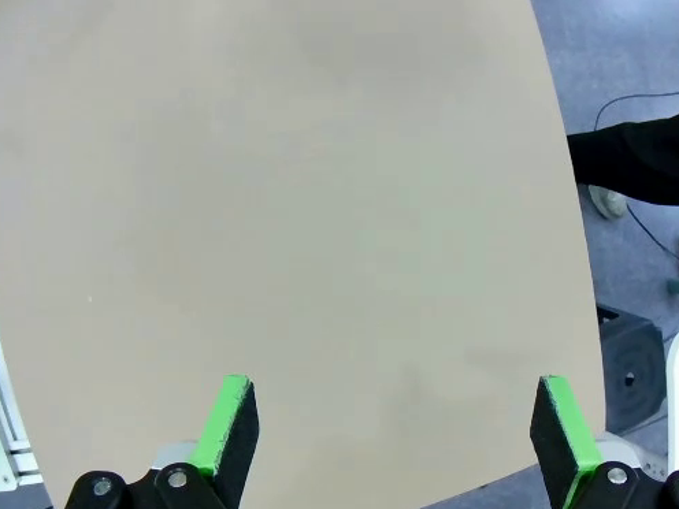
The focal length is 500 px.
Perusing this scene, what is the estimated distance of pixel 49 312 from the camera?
0.39 m

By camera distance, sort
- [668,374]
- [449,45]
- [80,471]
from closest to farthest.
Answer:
[80,471], [449,45], [668,374]

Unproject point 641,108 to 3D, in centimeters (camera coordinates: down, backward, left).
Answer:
(-55.2, -155.1, -111.0)

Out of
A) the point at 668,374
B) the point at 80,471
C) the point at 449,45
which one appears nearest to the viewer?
the point at 80,471

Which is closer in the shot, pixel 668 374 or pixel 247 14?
pixel 247 14

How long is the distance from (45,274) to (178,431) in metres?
0.18

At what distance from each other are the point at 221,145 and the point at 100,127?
11.5cm

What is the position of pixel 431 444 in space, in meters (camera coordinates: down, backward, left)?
(0.185, -0.455, -0.088)

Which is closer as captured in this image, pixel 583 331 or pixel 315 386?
pixel 315 386

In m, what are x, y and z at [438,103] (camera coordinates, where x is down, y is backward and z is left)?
(-0.148, -0.461, -0.095)

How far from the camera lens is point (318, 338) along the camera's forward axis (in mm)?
436

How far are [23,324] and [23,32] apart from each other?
0.28 meters

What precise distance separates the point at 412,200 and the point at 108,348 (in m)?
0.31

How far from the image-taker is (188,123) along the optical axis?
418 mm

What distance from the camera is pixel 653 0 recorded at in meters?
1.59

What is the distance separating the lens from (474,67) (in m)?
0.47

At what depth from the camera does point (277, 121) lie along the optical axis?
0.43m

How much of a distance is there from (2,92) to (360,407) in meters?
0.46

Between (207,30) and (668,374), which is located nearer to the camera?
(207,30)

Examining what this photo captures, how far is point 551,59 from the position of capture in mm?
1482

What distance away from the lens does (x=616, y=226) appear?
1.51 metres

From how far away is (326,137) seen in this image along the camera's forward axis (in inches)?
17.34

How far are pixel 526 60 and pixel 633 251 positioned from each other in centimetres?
134.7
